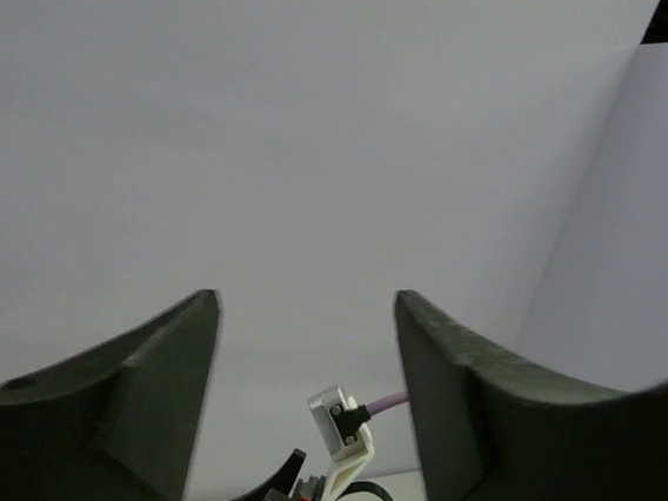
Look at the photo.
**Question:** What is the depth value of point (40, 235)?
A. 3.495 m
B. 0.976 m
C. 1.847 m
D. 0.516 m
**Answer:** D

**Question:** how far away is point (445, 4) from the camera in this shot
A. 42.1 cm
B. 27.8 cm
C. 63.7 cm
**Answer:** C

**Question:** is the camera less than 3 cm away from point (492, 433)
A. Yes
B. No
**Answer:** B

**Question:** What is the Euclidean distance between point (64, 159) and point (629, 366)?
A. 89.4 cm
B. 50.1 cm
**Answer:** A

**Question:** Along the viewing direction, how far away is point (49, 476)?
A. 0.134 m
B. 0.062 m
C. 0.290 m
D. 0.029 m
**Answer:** B

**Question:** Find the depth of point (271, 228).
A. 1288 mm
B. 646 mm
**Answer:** B

